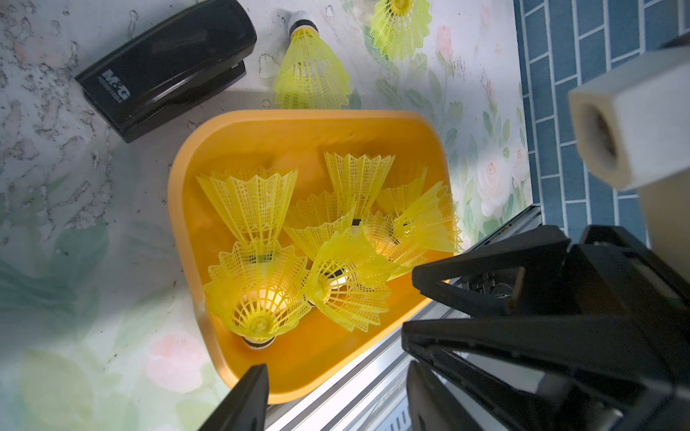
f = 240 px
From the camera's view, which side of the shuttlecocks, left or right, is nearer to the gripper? Right
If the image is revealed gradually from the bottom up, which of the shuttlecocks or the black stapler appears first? The shuttlecocks
